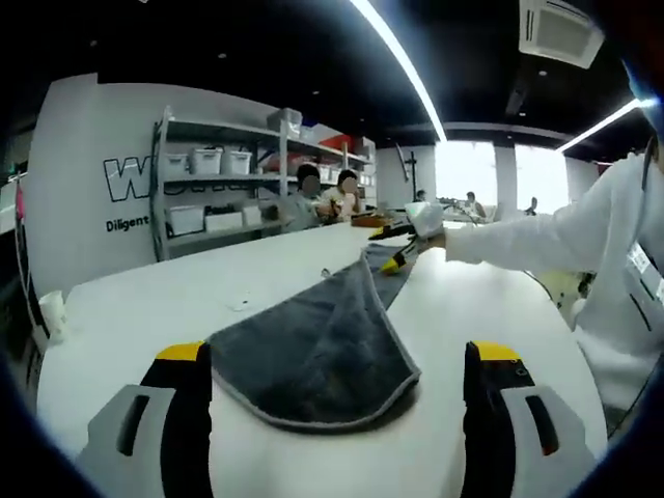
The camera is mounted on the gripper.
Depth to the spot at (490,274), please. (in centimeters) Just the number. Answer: 49.4
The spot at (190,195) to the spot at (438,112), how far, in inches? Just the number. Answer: 202.8
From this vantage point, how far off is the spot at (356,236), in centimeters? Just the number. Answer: 114.3
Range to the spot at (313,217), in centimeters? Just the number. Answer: 190.6
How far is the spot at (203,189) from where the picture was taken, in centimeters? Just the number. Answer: 228.4
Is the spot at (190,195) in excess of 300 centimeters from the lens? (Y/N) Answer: N.
